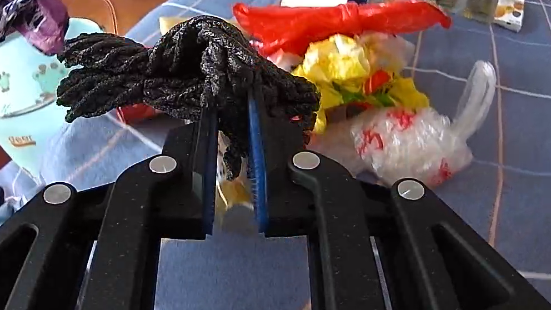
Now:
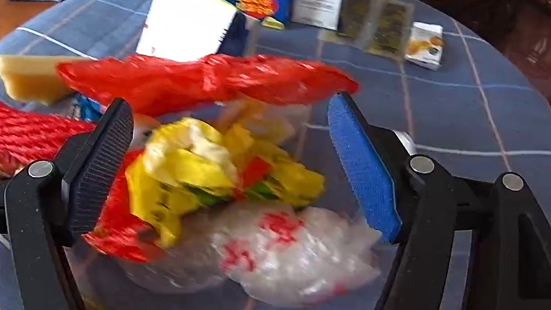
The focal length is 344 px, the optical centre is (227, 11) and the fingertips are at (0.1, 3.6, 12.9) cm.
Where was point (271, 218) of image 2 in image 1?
[394, 111]
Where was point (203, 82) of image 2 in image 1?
[341, 14]
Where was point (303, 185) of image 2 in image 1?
[414, 98]
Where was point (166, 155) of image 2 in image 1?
[320, 58]
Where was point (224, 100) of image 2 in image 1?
[355, 32]
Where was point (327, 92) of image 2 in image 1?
[431, 25]
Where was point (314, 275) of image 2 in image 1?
[426, 151]
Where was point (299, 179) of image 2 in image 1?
[411, 92]
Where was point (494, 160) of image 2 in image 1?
out of view
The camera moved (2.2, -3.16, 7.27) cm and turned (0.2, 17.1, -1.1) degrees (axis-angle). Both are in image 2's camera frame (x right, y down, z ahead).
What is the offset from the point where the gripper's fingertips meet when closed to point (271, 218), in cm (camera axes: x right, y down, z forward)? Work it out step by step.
Same point in image 1: (394, 111)
Lens distortion: too large to triangulate
Depth by eye ≈ 13.7 cm
Right of the camera ≈ 2.1 cm
Down from the camera ≈ 9.5 cm
From the fingertips = (right, down, depth) - fingertips = (2.1, 9.5, 13.7) - (0.1, 3.6, 12.9) = (2.0, 5.9, 0.8) cm
Between the fingers? no
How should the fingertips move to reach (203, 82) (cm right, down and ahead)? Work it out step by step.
Same point in image 1: (341, 14)
Lens distortion: small
Without the rotation = (341, 14) rotated by (-0.2, -17.1, 1.1) degrees = (234, 16)
Shift in y = 16 - 82 = -66 px
Pixels from centre = 16 - 11 = 5 px
Depth = (focal length * move down - pixels from centre * move ahead) / shift = (344 * (-3.16) - 5 * 7.27) / (-66) = (-1087.04 - 36.35) / (-66) = -1123.39 / (-66) = 17.0 cm
Right of the camera = (x - centre x) * depth / focal length = (203 - 227) * 17.0 / 344 = -1.2 cm
Down from the camera = (y - centre y) * depth / focal length = (82 - 11) * 17.0 / 344 = 3.5 cm
From the fingertips = (right, down, depth) - fingertips = (-1.2, 3.5, 17.0) - (0.1, 3.6, 12.9) = (-1.3, -0.1, 4.1) cm
Between the fingers? no
